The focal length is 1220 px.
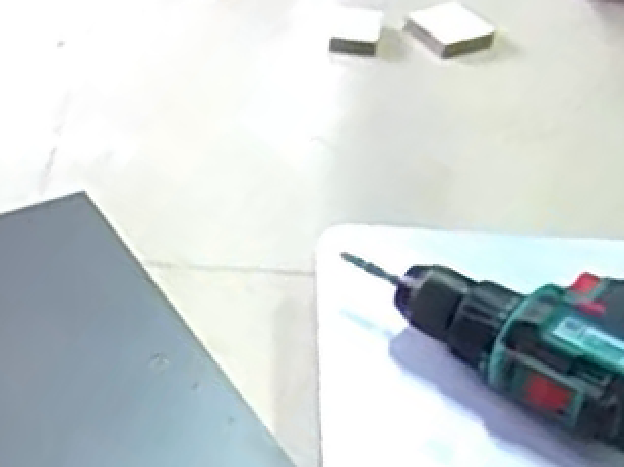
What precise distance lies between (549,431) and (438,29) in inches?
38.43

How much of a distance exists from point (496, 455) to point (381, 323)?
10.8 cm

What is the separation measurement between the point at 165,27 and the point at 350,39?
0.237 meters

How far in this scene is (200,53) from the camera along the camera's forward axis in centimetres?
147.6

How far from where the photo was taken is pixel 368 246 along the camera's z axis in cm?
79.9

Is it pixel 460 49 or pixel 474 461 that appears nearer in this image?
pixel 474 461

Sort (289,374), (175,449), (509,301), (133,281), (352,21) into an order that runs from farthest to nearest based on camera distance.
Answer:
(352,21) > (289,374) > (509,301) > (133,281) > (175,449)

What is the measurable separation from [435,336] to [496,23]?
0.871 meters

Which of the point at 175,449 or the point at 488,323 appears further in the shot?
the point at 488,323

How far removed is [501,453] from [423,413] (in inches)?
1.80

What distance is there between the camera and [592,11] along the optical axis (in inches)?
61.70

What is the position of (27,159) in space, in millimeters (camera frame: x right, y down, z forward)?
(-316, -83, 1336)

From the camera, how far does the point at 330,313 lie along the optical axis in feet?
2.402

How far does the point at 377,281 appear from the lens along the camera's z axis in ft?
2.331

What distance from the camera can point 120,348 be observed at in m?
0.573

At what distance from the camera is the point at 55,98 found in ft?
4.320

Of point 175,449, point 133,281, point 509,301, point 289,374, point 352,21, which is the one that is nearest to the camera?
point 175,449

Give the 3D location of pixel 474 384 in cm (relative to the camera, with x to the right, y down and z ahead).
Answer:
(8.7, 8.2, 66.9)

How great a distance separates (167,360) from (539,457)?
0.210m

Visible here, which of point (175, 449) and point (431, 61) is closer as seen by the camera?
point (175, 449)

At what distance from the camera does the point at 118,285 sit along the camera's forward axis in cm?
59.8

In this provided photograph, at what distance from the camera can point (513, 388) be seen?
2.153 feet

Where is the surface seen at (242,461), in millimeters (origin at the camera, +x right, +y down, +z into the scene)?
(-30, 100, 533)
